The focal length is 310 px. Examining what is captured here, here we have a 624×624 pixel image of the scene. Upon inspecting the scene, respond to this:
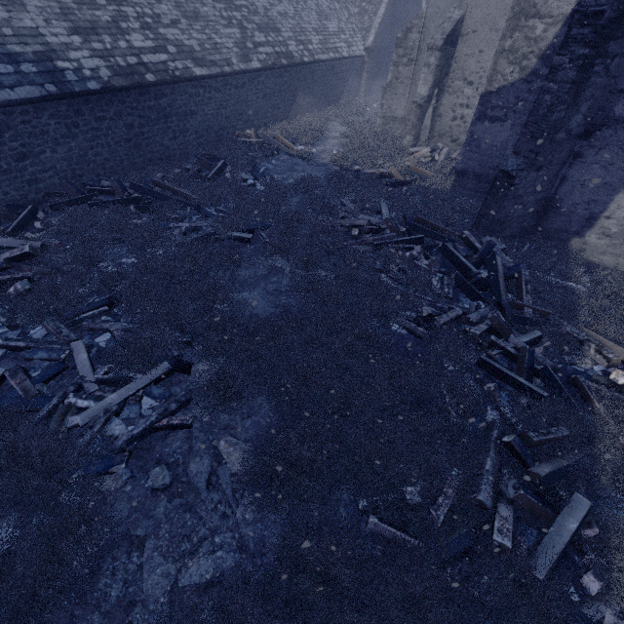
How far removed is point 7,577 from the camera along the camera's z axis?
3.25 metres

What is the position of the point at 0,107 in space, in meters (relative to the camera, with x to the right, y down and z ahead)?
(-7.76, -5.09, 7.77)

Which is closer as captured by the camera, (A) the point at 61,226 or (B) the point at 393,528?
(B) the point at 393,528

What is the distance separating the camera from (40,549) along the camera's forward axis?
3373 mm

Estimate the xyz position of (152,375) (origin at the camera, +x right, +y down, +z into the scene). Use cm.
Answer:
(-268, 107, 524)

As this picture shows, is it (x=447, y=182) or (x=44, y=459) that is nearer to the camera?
(x=44, y=459)

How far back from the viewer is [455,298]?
735cm

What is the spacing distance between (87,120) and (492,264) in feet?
40.3

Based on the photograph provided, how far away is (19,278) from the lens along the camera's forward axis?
6602 millimetres

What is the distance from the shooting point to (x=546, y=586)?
11.1 ft

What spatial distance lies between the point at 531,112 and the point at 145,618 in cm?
1093

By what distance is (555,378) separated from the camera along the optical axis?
204 inches

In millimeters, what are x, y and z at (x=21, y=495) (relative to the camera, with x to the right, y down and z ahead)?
(-3673, 2327, 3951)

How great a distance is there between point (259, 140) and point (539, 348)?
13.3 m

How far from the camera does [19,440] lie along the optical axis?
4.43m

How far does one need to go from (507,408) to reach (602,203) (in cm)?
655

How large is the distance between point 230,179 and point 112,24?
5.86 m

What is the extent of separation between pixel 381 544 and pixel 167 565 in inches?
98.6

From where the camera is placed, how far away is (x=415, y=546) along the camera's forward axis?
3.70m

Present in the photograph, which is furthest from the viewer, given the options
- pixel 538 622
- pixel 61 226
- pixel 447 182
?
pixel 447 182

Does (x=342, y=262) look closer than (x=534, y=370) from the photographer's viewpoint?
No

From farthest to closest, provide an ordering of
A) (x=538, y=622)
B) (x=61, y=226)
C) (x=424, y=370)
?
(x=61, y=226) > (x=424, y=370) > (x=538, y=622)

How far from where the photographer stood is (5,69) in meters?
7.97
